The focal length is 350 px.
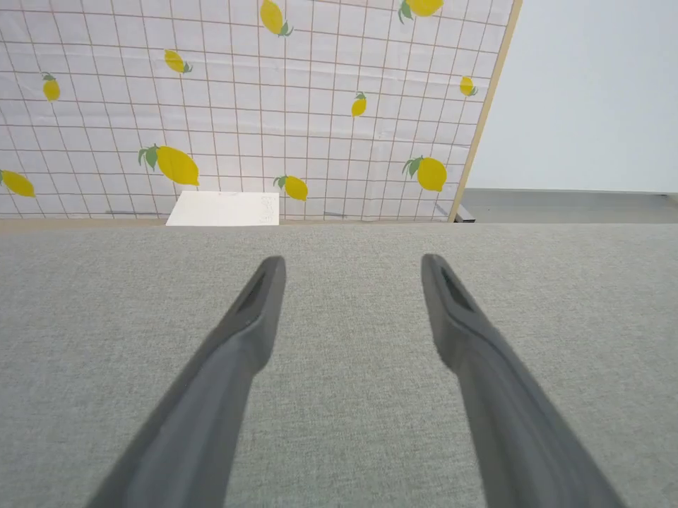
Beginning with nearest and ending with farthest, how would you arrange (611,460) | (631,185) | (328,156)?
(611,460) < (328,156) < (631,185)

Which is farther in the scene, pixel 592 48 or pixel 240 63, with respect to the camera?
pixel 592 48

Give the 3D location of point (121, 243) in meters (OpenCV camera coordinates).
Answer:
(-0.190, -0.010, 0.299)

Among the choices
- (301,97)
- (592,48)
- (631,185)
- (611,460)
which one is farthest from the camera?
(631,185)

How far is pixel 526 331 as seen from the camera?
9.46 inches

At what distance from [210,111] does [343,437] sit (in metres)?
0.705

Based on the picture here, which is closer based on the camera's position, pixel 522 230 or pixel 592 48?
pixel 522 230

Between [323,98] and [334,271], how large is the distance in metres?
0.555

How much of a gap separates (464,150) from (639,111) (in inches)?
27.38

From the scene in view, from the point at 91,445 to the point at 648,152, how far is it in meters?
1.586

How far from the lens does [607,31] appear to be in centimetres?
87.7

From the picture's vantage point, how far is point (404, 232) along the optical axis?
1.136 ft

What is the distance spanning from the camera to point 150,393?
7.22 inches

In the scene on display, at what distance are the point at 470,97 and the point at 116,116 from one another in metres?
0.747

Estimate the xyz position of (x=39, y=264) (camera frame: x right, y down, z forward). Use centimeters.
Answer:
(-23.7, 0.9, 26.7)

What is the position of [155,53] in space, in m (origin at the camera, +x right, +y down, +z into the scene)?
(-0.343, -0.373, 0.621)

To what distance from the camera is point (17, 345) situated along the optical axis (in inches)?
7.96

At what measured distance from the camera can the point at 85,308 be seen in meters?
0.230

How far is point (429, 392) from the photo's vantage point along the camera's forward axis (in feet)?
0.646

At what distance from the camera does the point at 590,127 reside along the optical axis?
1.047 metres

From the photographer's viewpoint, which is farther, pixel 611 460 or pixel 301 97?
pixel 301 97

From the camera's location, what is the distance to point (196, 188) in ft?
2.625

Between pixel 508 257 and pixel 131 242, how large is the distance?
0.337 meters
